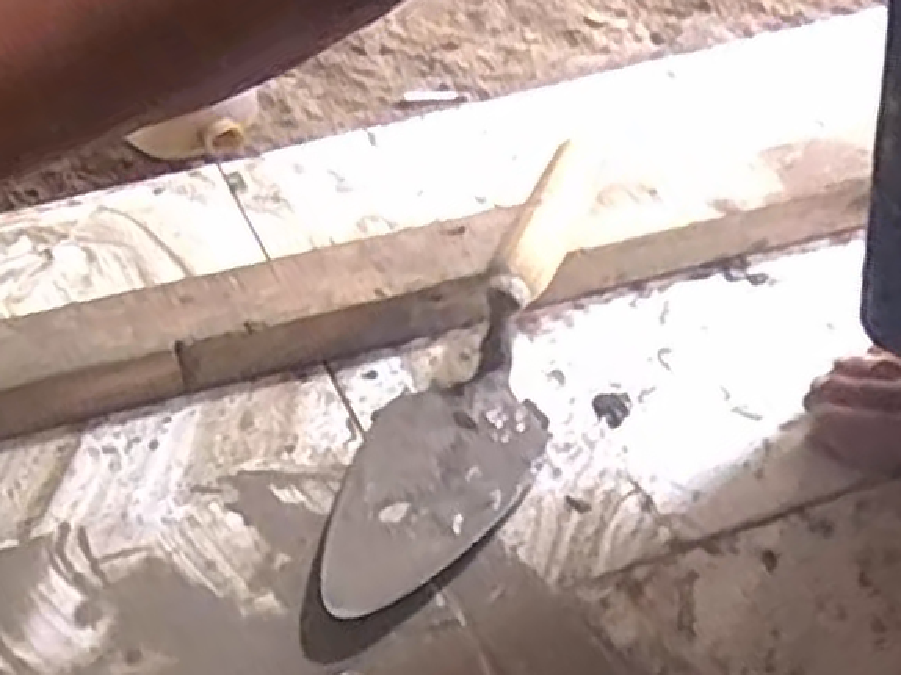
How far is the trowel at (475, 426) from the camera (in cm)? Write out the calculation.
Opposite edges: (595, 177), (319, 583)
Physical size ~ 24.9 cm
Apparent size = sqrt((595 - 319)**2 + (583 - 177)**2) = 491 px
Focal length ~ 1130 px
Distance = focal length * physical size / apparent size = 1130 * 24.9 / 491 = 57.3 cm
